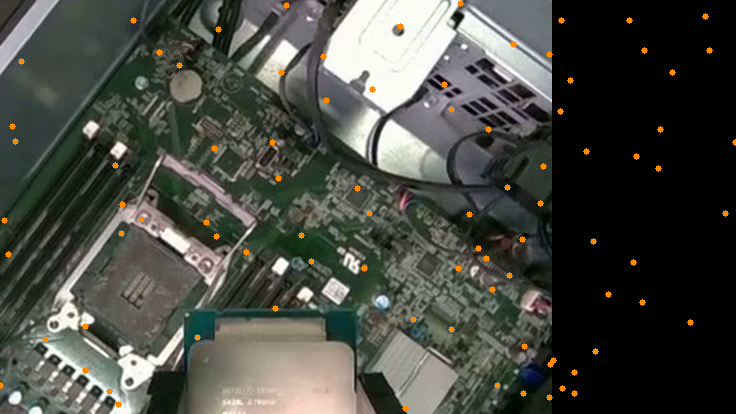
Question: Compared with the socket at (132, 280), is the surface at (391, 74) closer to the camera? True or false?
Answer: true

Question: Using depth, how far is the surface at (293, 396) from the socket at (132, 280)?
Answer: ~22.2 cm

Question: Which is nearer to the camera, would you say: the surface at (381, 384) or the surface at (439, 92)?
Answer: the surface at (381, 384)

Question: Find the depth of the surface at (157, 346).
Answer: ~36.4 cm

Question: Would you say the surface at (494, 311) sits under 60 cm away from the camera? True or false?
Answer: true

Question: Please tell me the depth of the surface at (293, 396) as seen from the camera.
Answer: ~15.8 cm

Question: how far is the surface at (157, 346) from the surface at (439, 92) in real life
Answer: ~23.4 cm

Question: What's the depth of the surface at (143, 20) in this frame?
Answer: ~33.3 cm

